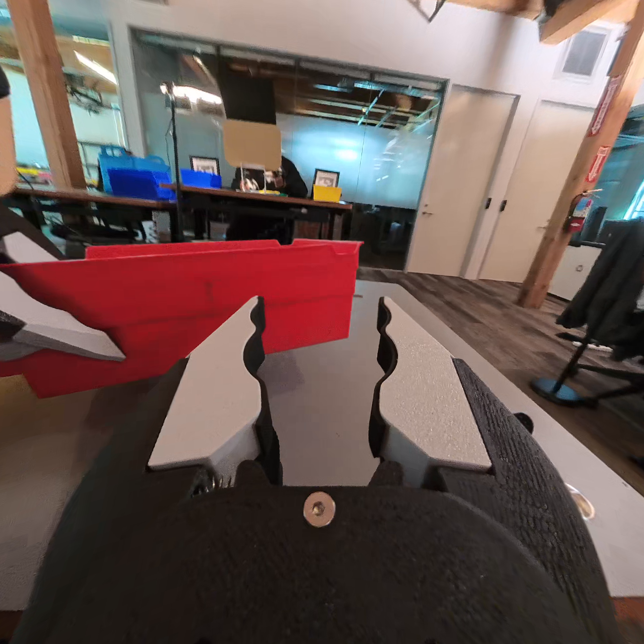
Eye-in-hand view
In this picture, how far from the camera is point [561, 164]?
3.817 m
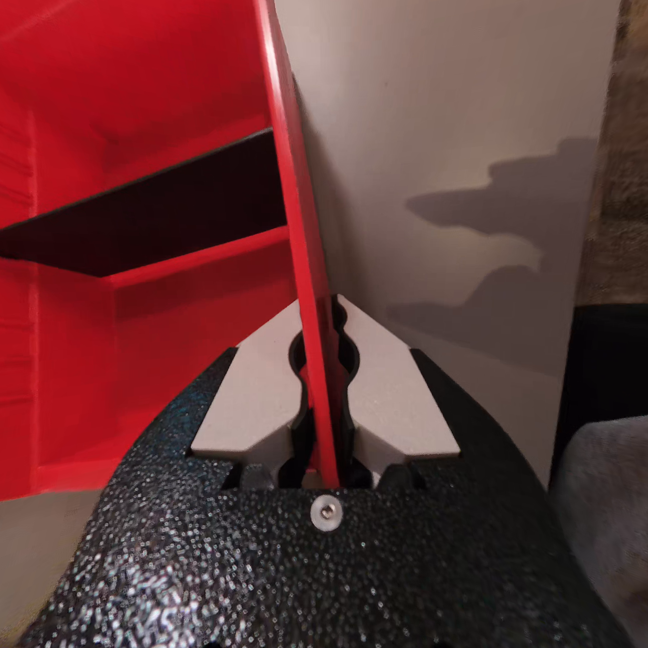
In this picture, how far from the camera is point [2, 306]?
0.166 m
